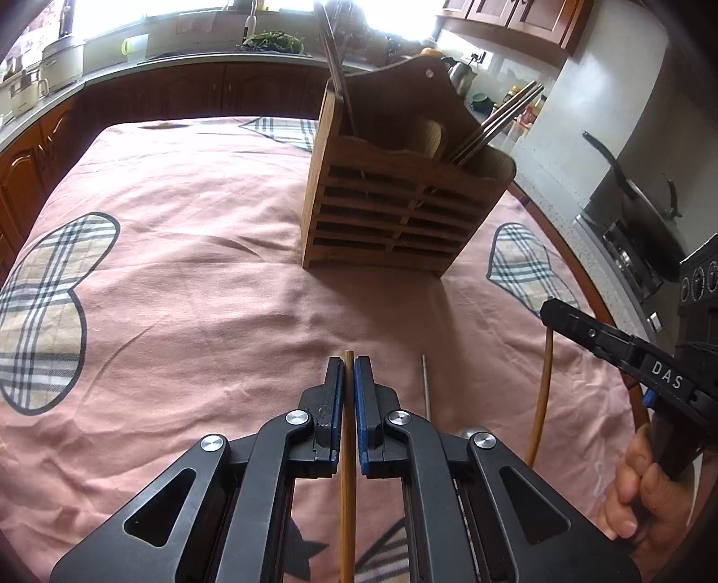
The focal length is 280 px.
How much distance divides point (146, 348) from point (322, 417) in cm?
14.0

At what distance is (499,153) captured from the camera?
179mm

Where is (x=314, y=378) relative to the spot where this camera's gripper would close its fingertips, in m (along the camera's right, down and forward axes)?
(-0.020, 0.019, 0.041)

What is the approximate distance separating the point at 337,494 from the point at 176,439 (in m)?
0.098

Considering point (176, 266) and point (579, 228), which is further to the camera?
point (579, 228)

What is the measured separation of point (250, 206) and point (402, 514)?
0.283 metres

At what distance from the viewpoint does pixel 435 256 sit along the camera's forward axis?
9.53 inches

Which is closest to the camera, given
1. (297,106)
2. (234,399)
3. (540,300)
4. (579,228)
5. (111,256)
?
(234,399)

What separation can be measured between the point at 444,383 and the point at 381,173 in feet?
0.512

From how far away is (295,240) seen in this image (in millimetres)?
240

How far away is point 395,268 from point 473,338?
96 mm

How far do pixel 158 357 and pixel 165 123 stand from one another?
42.6 centimetres

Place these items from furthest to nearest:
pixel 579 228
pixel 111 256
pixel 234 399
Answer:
1. pixel 579 228
2. pixel 111 256
3. pixel 234 399

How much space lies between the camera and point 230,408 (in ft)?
0.473

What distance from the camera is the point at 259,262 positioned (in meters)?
0.215

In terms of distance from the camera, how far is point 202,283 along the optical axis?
18.8 cm

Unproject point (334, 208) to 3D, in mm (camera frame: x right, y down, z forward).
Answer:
(-8, -59, 185)

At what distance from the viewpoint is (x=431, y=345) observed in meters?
0.211

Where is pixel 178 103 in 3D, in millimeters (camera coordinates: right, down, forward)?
(-710, -812, 809)

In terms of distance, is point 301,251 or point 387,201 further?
point 301,251

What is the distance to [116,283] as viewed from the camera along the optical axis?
0.163m

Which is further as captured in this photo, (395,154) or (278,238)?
(278,238)

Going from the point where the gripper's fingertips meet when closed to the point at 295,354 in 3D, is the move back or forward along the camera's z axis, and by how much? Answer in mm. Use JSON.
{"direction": "forward", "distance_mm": 47}

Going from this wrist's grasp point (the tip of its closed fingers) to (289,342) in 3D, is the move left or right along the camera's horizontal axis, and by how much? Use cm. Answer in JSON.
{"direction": "left", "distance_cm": 3.7}

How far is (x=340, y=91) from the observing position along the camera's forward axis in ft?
0.468

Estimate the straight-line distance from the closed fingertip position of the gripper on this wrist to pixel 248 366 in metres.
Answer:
0.070

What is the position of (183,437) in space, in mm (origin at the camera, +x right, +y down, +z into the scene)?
(-92, 82, 123)
